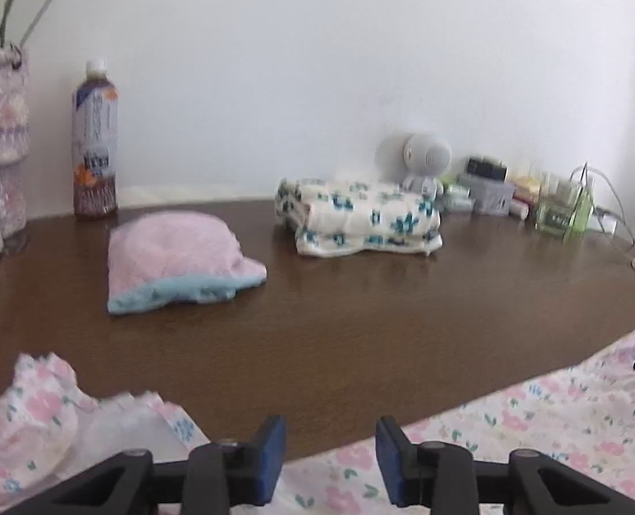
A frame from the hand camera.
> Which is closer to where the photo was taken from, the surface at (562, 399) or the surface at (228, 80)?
the surface at (562, 399)
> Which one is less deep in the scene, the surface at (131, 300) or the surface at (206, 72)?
the surface at (131, 300)
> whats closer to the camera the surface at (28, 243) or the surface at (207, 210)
the surface at (28, 243)
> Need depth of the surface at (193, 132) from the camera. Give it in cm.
59 centimeters
